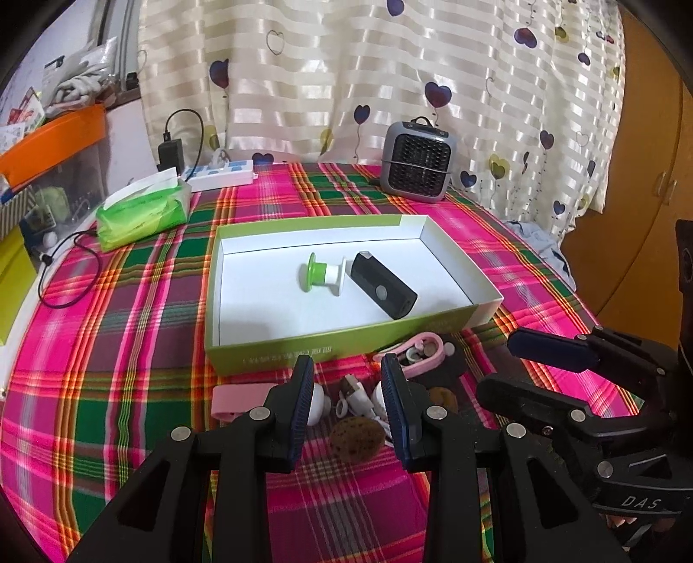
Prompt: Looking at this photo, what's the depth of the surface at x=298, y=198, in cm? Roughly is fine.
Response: about 39 centimetres

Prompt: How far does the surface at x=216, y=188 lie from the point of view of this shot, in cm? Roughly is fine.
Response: about 40 centimetres

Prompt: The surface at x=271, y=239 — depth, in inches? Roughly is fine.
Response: about 11 inches

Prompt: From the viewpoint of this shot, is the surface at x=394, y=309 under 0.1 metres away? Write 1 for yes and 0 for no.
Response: 0

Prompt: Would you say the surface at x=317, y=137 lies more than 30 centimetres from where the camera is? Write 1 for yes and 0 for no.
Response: 1

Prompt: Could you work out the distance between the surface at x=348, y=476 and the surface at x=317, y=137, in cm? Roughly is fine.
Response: about 57 centimetres

